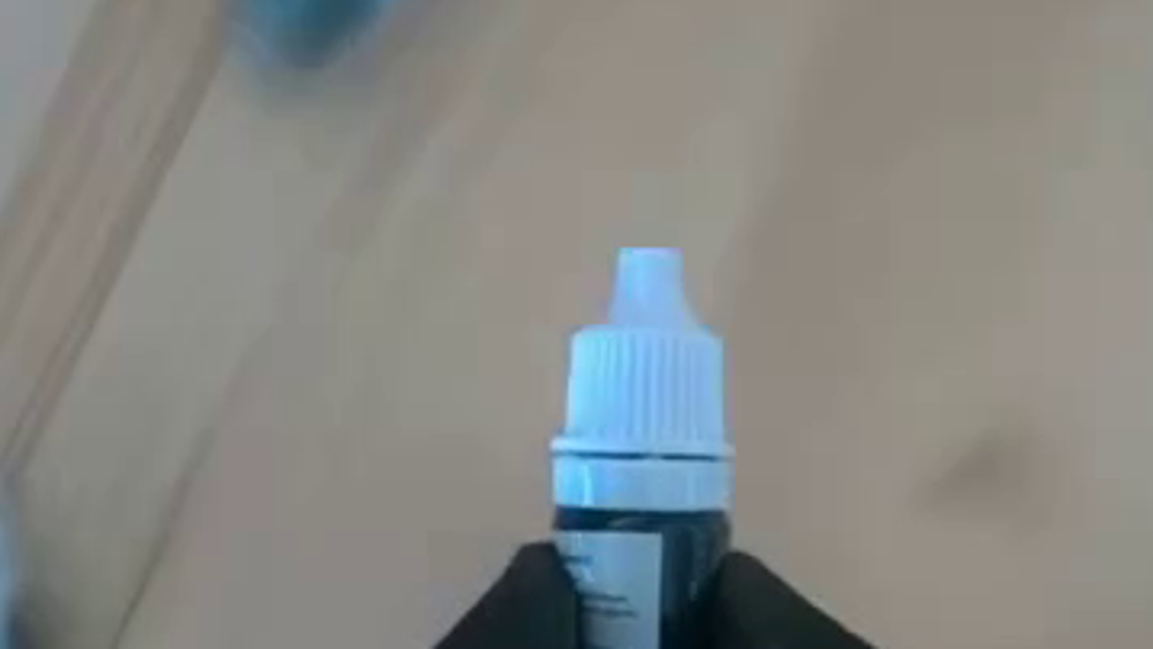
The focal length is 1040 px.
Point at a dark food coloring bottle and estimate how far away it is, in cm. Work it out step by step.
Position in the image: (640, 451)
Edge pixels: (557, 507), (727, 507)
Span in pixels = 727 - 557 = 170 px
True span ~ 1.6 cm
Distance = focal length * true span / span in pixels = 1040 * 1.6 / 170 = 9.8 cm
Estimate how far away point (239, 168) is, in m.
0.180
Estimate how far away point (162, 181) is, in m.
0.180
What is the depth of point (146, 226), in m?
0.179
